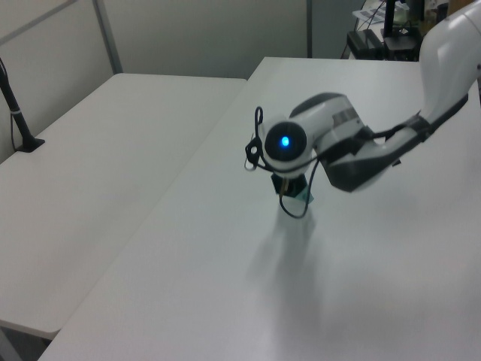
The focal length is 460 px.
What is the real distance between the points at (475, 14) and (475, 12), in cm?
0.5
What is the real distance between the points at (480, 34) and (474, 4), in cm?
5.4
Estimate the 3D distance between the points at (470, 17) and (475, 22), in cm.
1.2
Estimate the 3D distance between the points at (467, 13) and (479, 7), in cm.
1.9
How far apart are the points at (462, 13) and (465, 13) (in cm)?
0.6
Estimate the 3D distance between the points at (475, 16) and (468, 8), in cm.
2.4
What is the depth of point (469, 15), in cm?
71.1
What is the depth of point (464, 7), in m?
0.73
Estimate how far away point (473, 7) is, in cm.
71.5
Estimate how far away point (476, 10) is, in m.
0.71
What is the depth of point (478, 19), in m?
0.70
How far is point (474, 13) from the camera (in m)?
0.71
